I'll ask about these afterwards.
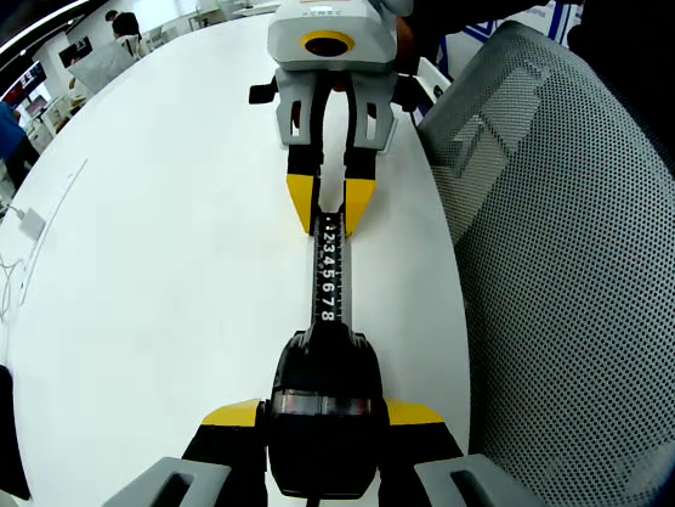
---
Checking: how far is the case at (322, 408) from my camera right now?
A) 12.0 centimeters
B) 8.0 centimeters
B) 8.0 centimeters
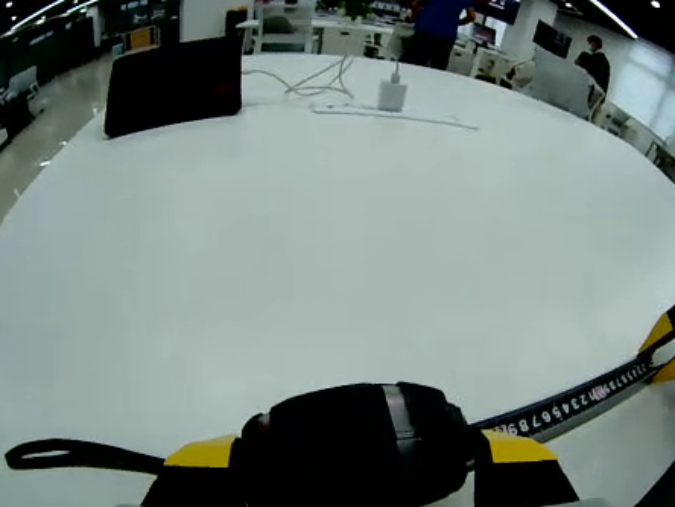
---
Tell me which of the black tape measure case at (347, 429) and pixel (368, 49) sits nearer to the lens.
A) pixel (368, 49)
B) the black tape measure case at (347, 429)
B) the black tape measure case at (347, 429)
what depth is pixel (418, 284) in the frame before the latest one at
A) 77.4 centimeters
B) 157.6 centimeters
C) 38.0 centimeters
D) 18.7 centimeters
D) 18.7 centimeters
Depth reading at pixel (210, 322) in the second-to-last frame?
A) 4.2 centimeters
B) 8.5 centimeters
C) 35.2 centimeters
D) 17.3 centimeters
D) 17.3 centimeters
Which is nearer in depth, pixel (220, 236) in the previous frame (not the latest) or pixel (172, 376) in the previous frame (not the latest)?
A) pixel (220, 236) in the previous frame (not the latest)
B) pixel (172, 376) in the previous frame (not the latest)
B) pixel (172, 376) in the previous frame (not the latest)
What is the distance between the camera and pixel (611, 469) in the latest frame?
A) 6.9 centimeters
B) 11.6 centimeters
B) 11.6 centimeters
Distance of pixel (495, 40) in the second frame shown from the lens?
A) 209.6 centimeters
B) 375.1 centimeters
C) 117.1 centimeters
B) 375.1 centimeters
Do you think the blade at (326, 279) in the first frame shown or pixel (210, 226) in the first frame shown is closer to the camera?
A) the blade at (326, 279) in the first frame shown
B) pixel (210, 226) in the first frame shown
A) the blade at (326, 279) in the first frame shown
